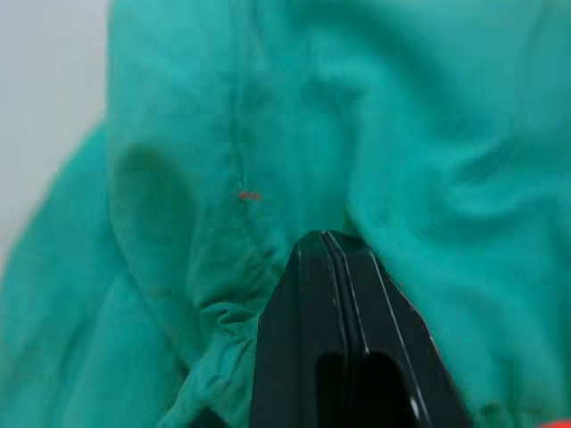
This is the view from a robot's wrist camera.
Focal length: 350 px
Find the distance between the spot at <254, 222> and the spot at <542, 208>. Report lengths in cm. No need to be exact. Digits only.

7

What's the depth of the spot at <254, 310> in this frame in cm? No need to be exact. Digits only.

8

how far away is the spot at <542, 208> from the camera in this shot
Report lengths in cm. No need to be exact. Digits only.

9

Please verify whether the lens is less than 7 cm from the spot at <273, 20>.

No

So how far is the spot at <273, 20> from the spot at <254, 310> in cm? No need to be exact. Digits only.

8

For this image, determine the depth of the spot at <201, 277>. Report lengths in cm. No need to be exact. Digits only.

8

